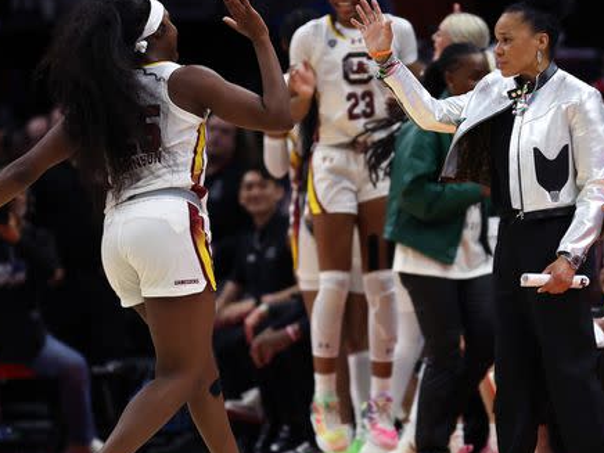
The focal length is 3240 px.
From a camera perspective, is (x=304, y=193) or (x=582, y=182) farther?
(x=304, y=193)

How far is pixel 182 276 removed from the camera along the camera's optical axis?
11.6 meters

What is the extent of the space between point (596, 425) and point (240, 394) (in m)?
9.05

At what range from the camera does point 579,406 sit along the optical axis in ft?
38.4

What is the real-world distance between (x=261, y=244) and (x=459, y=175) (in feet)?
27.8

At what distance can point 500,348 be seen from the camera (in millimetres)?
12173

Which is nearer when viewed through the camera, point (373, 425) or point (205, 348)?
point (205, 348)

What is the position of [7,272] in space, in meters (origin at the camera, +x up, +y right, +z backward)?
(-0.29, -1.86, -20.50)

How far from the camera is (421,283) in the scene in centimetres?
1551

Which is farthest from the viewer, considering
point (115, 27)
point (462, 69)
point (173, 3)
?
point (173, 3)

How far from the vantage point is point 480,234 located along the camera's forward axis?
1579 cm

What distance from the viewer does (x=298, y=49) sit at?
1695 centimetres

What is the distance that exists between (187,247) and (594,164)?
1500 millimetres

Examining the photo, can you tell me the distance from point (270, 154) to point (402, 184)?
2.54 m

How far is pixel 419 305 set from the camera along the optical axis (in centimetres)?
1559

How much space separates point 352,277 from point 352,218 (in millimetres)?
686

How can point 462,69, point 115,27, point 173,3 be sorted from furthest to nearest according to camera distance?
point 173,3, point 462,69, point 115,27

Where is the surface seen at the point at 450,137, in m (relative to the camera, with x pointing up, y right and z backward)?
(0.42, 0.71, -15.47)

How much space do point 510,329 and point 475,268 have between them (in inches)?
142

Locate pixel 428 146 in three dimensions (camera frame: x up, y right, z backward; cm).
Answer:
(38, 61, -1548)

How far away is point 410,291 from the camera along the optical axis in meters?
15.7

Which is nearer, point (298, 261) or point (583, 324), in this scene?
point (583, 324)

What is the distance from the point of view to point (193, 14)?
84.4 ft
